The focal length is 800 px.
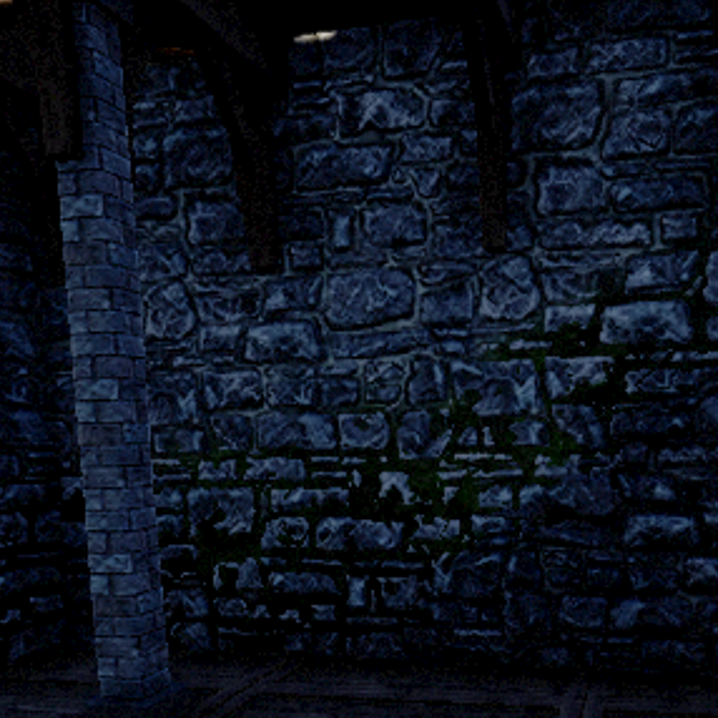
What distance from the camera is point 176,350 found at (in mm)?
8781

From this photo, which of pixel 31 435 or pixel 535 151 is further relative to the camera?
pixel 31 435

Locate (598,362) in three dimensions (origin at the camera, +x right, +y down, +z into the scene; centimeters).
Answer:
(219, 5, 723)

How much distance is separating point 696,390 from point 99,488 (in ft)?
16.2

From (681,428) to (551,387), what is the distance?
4.06 ft

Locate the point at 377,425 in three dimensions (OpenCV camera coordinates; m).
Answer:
(0.21, 0.68, 7.94)

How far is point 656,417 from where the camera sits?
6971mm

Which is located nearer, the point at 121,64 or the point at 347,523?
the point at 121,64

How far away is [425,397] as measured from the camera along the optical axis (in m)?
7.79

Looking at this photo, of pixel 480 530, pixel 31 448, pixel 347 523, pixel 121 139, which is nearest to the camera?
pixel 121 139

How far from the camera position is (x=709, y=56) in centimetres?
714

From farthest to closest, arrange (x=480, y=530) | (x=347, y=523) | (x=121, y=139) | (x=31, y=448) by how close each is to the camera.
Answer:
1. (x=31, y=448)
2. (x=347, y=523)
3. (x=480, y=530)
4. (x=121, y=139)

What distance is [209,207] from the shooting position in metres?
8.75

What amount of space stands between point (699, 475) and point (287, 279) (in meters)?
4.36

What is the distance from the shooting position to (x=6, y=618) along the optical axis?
831cm

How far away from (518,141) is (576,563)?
12.6ft

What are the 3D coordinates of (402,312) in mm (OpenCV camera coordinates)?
(457, -388, 7944)

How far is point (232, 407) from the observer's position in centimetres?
852

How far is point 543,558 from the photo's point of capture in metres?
7.22

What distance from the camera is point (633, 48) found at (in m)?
7.38

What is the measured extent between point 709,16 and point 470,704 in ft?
20.0

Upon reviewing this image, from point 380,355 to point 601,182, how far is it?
8.33 feet

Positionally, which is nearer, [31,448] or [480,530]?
[480,530]
